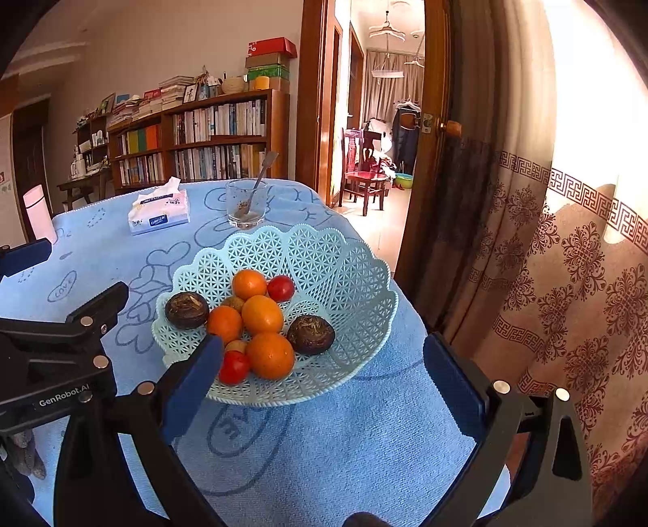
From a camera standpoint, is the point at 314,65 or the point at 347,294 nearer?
the point at 347,294

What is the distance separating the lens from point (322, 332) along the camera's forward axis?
205 millimetres

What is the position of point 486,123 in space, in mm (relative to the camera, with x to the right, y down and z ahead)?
(611, -525, 658)

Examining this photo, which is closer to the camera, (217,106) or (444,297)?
(444,297)

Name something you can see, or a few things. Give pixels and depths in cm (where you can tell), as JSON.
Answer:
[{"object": "tissue pack", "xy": [159, 213], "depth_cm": 38.8}, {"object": "pale blue lattice basket", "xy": [324, 251], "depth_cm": 27.9}, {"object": "spoon", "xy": [247, 205], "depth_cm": 39.2}, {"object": "curtain", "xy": [567, 264]}]

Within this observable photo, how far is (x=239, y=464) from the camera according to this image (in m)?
0.125

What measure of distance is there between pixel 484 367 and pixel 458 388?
2.335 ft

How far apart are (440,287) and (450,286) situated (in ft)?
0.186

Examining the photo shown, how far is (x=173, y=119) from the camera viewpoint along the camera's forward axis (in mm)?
1224

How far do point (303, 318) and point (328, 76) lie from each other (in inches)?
62.10

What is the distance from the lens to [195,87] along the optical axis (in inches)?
42.68

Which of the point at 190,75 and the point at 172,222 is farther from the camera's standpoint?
the point at 190,75

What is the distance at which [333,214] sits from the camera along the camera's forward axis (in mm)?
436

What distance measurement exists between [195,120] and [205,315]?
153.8 cm

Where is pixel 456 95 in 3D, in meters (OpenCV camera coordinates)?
(0.526, -0.661, 0.690)

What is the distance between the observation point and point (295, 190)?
0.531 metres

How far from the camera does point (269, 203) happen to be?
0.491 metres

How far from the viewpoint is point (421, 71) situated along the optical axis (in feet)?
11.048
